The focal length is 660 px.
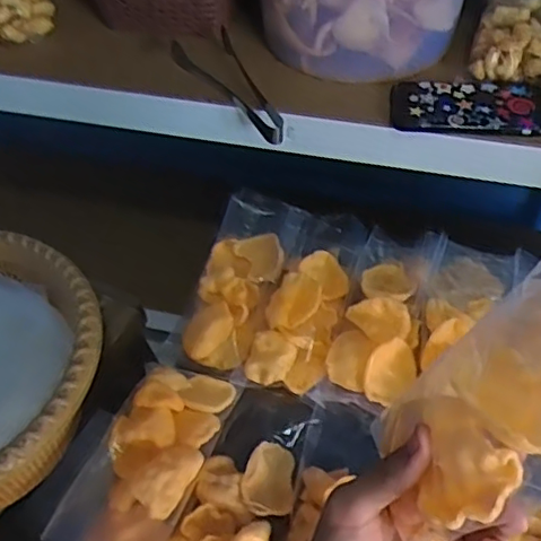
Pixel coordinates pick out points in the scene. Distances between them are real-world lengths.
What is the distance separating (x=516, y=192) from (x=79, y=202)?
2.385 ft

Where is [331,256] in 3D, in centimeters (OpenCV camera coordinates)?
(6.1, -1.3, 65.8)

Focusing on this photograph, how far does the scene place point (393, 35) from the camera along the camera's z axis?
637 millimetres

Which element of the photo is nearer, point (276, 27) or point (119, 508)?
point (119, 508)

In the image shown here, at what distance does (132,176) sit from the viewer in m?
1.142

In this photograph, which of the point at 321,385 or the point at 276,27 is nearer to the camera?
the point at 321,385

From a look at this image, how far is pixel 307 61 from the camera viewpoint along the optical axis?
0.682 m

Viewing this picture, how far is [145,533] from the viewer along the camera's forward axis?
0.521 metres

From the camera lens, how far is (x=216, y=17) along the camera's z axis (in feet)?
2.353

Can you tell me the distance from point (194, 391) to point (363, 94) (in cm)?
33.1

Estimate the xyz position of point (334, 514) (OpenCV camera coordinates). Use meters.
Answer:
(0.032, 0.119, 0.321)

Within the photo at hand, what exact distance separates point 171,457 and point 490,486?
320 millimetres

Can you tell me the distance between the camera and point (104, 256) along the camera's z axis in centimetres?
120.0

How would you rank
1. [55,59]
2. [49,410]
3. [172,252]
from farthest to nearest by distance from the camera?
1. [172,252]
2. [55,59]
3. [49,410]

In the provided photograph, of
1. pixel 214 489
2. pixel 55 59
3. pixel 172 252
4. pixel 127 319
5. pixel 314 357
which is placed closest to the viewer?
pixel 214 489

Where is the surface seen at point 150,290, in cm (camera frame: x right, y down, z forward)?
(-23.0, 3.9, 129.0)

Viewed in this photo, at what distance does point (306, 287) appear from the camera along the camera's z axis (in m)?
0.623

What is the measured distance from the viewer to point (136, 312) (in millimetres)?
690

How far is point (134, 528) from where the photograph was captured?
1.723 feet

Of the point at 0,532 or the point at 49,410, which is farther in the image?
the point at 0,532

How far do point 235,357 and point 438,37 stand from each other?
37.6cm

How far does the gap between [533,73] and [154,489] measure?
51.4cm

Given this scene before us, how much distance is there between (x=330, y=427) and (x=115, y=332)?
9.42 inches
